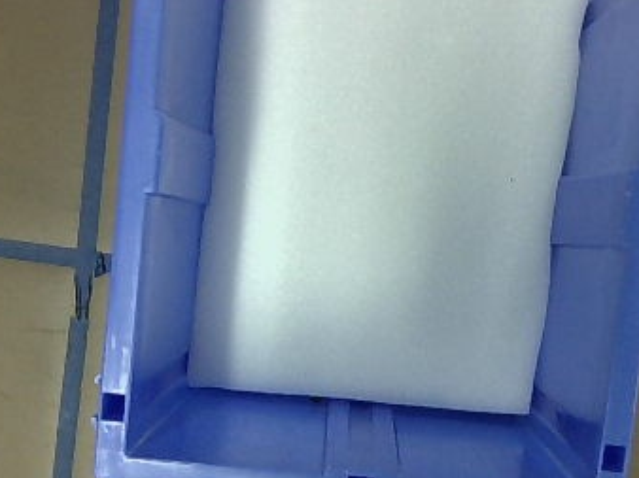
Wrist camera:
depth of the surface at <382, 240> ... 41.8 cm.
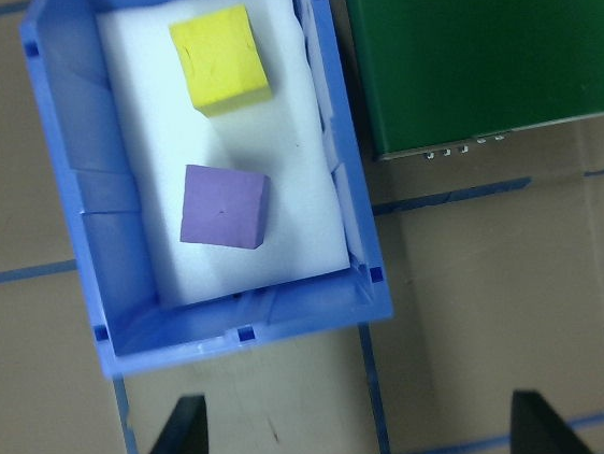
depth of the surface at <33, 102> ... 45.2 cm.
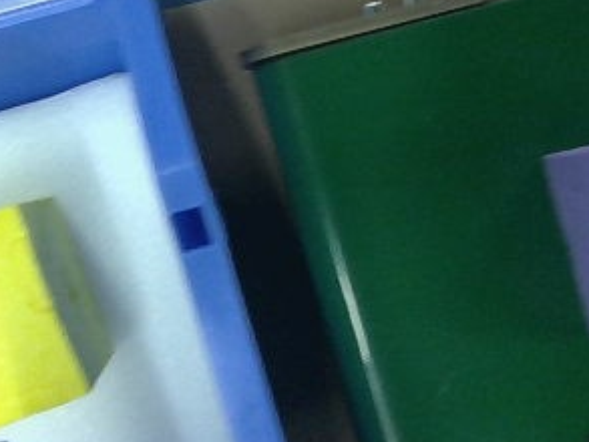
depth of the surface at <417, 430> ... 29.6 cm.
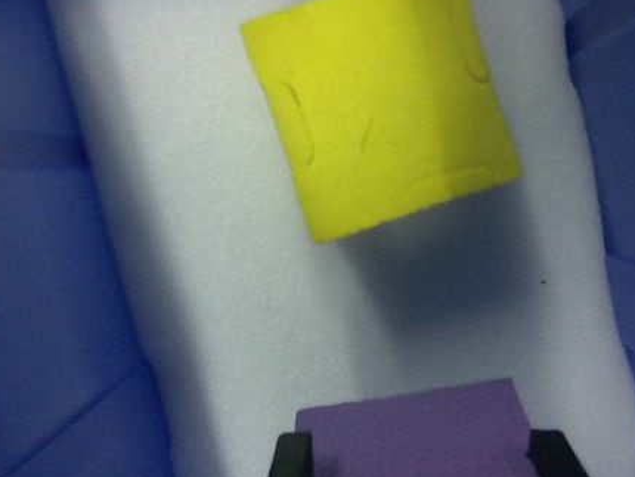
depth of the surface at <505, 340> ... 25.0 cm.
